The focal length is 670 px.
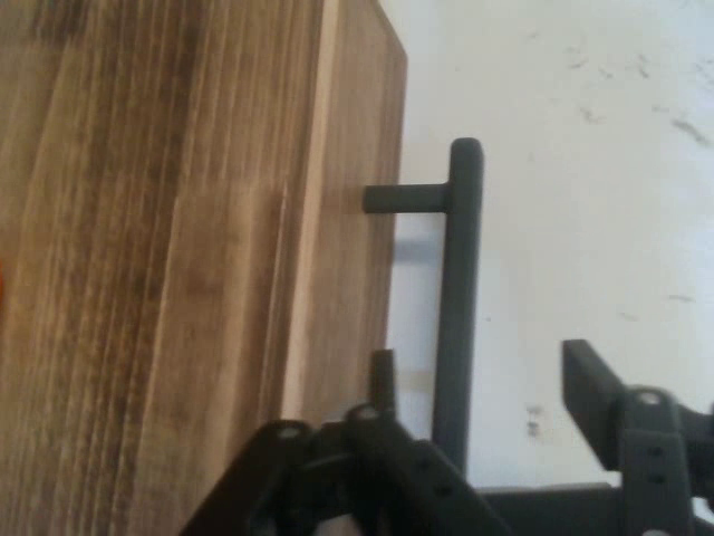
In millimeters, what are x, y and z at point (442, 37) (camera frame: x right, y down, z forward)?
(50, -135, 399)

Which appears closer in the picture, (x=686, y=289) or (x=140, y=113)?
(x=140, y=113)

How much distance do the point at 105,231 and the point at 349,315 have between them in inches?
4.34

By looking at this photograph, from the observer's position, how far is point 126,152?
0.286m

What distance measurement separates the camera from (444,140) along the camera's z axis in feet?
1.262

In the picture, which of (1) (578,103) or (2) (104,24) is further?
(1) (578,103)

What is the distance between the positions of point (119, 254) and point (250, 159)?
0.067 m

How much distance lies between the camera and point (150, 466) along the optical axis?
251 mm

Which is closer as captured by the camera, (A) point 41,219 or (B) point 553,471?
(A) point 41,219

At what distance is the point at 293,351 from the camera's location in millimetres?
253

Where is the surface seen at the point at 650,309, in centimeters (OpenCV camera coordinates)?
(14.3, 2.1, 33.3)

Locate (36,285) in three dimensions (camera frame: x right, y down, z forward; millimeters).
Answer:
(-135, 8, 287)

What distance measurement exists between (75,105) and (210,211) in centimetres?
9.2

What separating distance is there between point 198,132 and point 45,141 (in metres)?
0.079

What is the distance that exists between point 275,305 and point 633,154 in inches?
8.37

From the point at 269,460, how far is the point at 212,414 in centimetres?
13.3

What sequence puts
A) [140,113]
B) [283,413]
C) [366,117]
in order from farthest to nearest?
1. [366,117]
2. [140,113]
3. [283,413]

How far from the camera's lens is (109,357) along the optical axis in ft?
0.877

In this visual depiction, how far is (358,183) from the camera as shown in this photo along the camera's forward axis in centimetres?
31.4

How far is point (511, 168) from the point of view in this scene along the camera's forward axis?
0.369 meters

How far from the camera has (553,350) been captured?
0.343 m

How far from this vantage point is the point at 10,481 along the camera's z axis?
0.268 metres

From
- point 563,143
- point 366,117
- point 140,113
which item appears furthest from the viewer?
point 563,143
